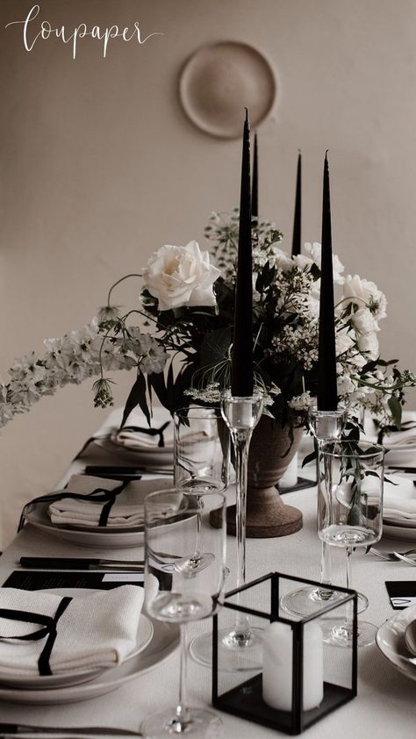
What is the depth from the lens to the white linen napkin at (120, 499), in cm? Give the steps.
Edge pixels: (58, 499), (170, 487)
Physical span across the line of sight ~ 20.1 cm
Span in the image = sqrt((170 - 58)**2 + (499 - 487)**2) = 113 px
Focal length ~ 800 px
Depth = focal length * physical span / span in the image = 800 * 20.1 / 113 = 142.3 cm
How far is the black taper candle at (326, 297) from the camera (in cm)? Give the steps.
Edge pixels: (326, 151), (326, 412)
Physical span across the line of sight ~ 33.6 cm
Span in the image = 412 - 151 = 261 px
Depth = focal length * physical span / span in the image = 800 * 33.6 / 261 = 103.0 cm
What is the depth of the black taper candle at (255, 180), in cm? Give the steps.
Edge pixels: (254, 133), (254, 218)
Physical span across the line of sight ~ 17.7 cm
Span in the image = 218 - 133 = 85 px
Depth = focal length * physical span / span in the image = 800 * 17.7 / 85 = 166.6 cm
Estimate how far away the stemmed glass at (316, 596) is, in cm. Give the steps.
Edge pixels: (340, 409), (307, 617)
Physical span across the line of sight ~ 28.0 cm
Span in the image = sqrt((340 - 307)**2 + (617 - 409)**2) = 211 px
Depth = focal length * physical span / span in the image = 800 * 28.0 / 211 = 106.2 cm
